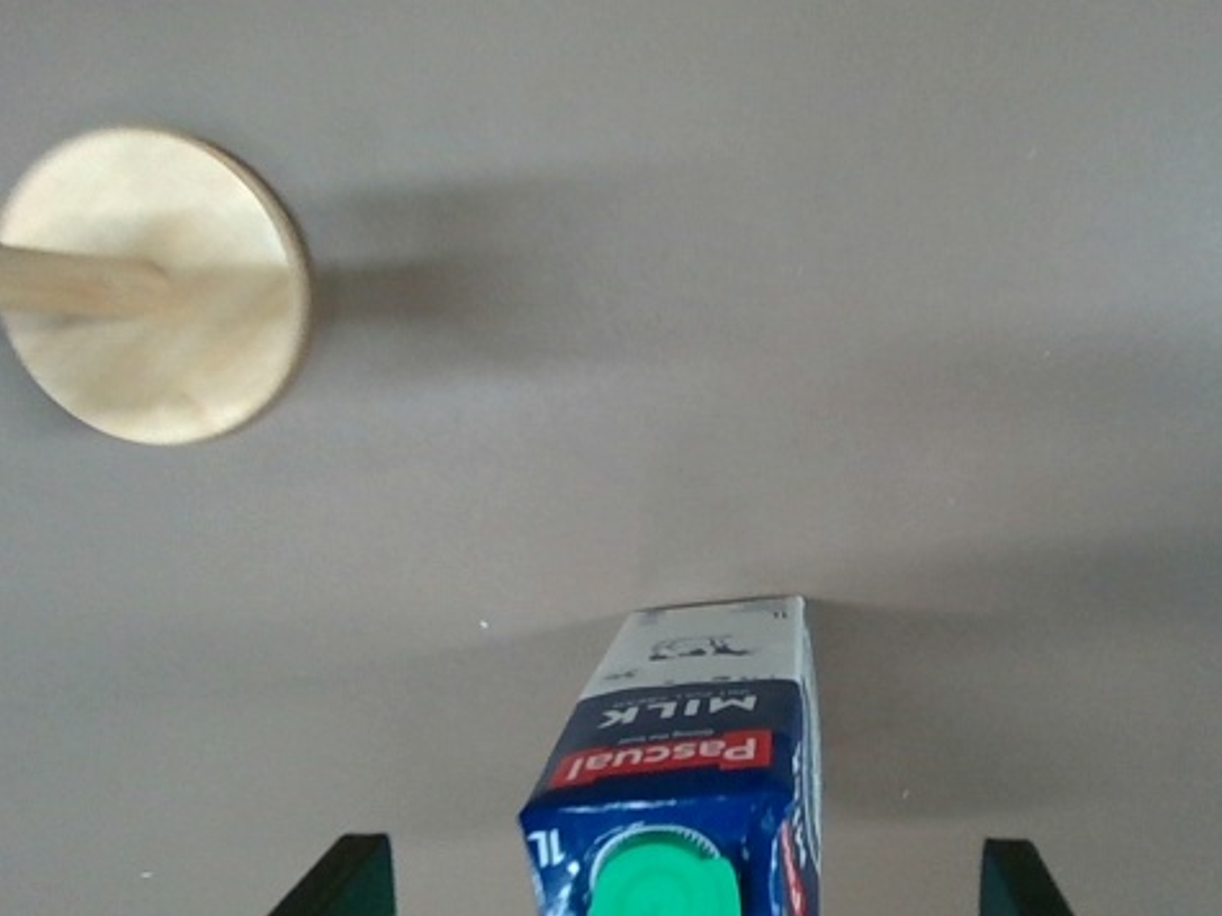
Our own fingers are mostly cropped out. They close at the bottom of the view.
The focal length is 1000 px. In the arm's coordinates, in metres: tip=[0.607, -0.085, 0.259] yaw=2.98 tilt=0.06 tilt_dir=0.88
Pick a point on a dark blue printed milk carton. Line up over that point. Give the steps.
Dark blue printed milk carton: pixel (670, 819)
Spot straight below the gripper: (744, 580)
Gap right in the image ≈ -0.011 m
Gap up in the image ≈ -0.019 m
Image right, in the arm's axes = (cos(yaw), sin(yaw)) = (cos(2.98), sin(2.98)) = (-0.987, 0.161)
Image up, in the arm's axes = (-sin(yaw), cos(yaw)) = (-0.161, -0.987)
Move = gap right * image right + gap up * image up = -0.011 * (-0.987, 0.161) + (-0.019) * (-0.161, -0.987) = (0.014, 0.017) m
Target = tip + move = (0.607, -0.085) + (0.014, 0.017) = (0.621, -0.068) m
Length of the move = sqrt(0.014^2 + 0.017^2) = 0.022 m
Lined up to begin with (within 0.02 m)? 0.022 >= 0.02, so no
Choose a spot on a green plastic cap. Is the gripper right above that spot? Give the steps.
Green plastic cap: pixel (665, 888)
Spot straight below the gripper: (744, 580)
Gap right in the image ≈ -0.012 m
Gap up in the image ≈ -0.033 m
Image right, in the arm's axes = (cos(yaw), sin(yaw)) = (cos(2.98), sin(2.98)) = (-0.987, 0.161)
Image up, in the arm's axes = (-sin(yaw), cos(yaw)) = (-0.161, -0.987)
Move = gap right * image right + gap up * image up = -0.012 * (-0.987, 0.161) + (-0.033) * (-0.161, -0.987) = (0.017, 0.031) m
Target = tip + move = (0.607, -0.085) + (0.017, 0.031) = (0.624, -0.054) m
Length of the move = sqrt(0.017^2 + 0.031^2) = 0.035 m
Lined up (within 0.02 m)? 0.035 >= 0.02, so no
